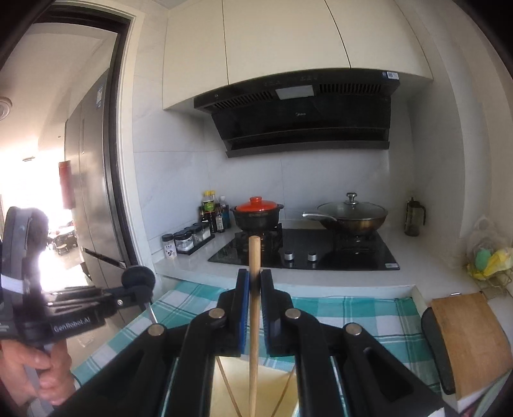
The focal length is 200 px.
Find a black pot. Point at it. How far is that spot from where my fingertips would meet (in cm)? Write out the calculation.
Where the fingertips would meet: pixel (255, 276), depth: about 12.9 cm
Black pot: pixel (255, 222), depth: about 84.7 cm
Ahead = object depth - fingertip depth = 84.7 - 12.9 = 71.8 cm
Right of the fingertips: about 0.9 cm
Down from the fingertips: about -3.6 cm
Total distance = sqrt(ahead^2 + right^2 + down^2) = sqrt(71.8^2 + 0.9^2 + (-3.6)^2) = 71.9 cm
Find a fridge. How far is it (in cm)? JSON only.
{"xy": [102, 242], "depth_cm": 88.5}
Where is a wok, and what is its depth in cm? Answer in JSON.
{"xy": [353, 217], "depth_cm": 63.5}
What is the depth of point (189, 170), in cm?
104.8
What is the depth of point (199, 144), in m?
1.124
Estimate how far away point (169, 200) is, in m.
0.913
